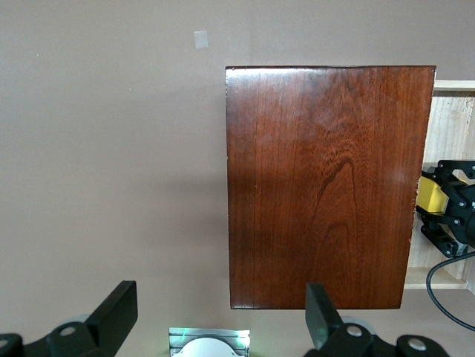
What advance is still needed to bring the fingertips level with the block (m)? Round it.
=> 0.26 metres.
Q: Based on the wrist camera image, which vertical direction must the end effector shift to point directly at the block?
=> Up.
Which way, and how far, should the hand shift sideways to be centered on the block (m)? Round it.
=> 0.29 metres to the right.
